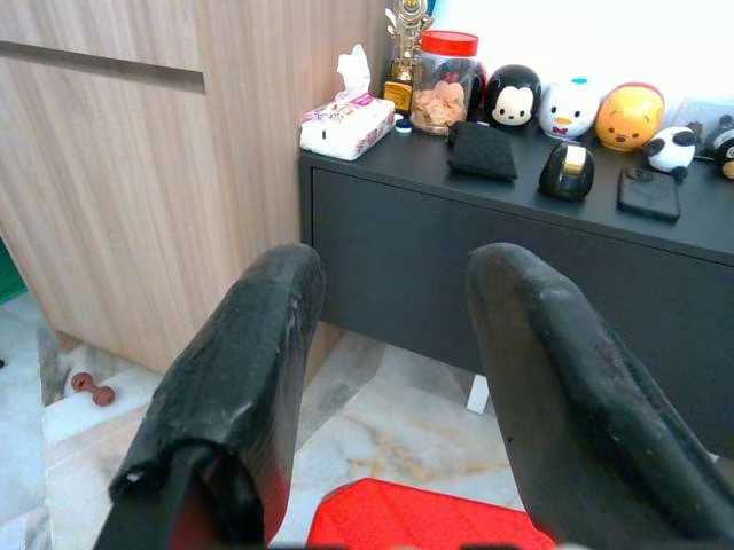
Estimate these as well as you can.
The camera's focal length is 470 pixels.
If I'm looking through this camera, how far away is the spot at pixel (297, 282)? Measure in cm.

7.8 centimeters

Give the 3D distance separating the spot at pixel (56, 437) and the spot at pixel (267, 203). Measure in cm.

68.8 centimeters

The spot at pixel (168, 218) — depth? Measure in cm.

68.4 centimeters

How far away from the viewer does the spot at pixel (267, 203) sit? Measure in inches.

27.8 inches

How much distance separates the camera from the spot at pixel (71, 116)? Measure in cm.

64.9 centimeters

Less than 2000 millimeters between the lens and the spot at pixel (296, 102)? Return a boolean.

true

